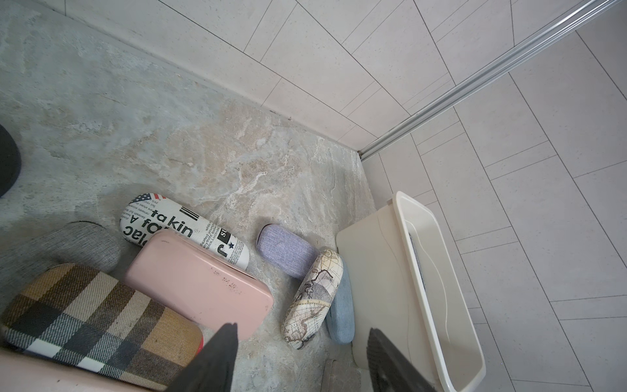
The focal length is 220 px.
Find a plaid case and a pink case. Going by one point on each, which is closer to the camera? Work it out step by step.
Plaid case: at (79, 319), depth ≈ 16.8 cm
Pink case: at (203, 287), depth ≈ 24.8 cm
Comparison: 16.8 < 24.8
Closer to the camera: plaid case
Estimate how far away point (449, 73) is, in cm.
57.3
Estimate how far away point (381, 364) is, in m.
0.077
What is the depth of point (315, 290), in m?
0.356
